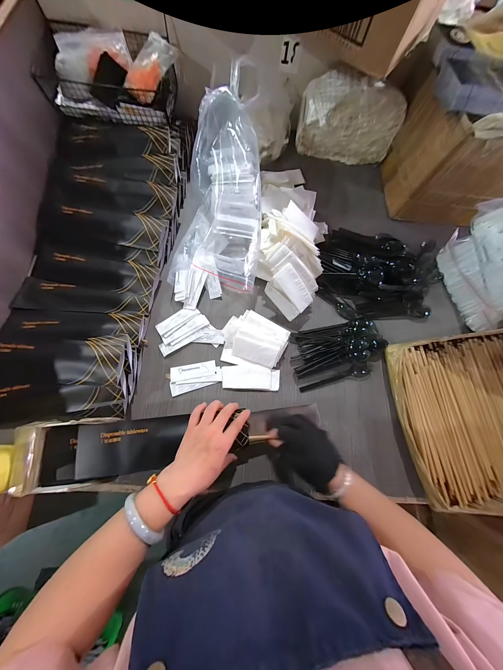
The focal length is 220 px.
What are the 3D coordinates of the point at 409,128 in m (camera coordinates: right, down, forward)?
(0.384, -0.501, 0.528)

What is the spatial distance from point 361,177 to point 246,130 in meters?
0.42

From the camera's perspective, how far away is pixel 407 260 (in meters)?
0.49

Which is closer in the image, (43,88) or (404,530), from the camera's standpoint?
(404,530)

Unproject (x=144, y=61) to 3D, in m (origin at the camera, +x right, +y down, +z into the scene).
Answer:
(-0.233, -0.596, 0.473)

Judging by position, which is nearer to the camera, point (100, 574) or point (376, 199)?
point (100, 574)

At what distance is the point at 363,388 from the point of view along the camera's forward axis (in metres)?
0.47

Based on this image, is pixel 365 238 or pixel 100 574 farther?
pixel 365 238

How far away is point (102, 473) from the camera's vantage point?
35.3 centimetres

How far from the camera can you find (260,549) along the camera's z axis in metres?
0.22

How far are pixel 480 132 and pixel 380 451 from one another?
630 millimetres

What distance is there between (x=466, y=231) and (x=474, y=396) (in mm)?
382

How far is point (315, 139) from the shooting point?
23.76 inches

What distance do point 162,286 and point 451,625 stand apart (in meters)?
0.61

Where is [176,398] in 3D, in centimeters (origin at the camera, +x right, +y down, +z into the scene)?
(-15.0, 12.7, 43.7)

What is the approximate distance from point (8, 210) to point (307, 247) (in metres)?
0.60

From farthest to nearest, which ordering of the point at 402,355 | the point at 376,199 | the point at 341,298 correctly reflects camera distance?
the point at 376,199, the point at 341,298, the point at 402,355

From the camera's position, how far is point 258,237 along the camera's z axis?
438 mm

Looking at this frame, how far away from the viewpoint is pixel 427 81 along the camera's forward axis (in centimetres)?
48.8

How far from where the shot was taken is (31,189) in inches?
18.71

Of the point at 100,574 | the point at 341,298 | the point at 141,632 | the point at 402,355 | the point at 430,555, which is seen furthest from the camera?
the point at 341,298

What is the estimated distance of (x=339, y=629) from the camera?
166mm

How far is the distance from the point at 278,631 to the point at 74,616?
0.21 meters
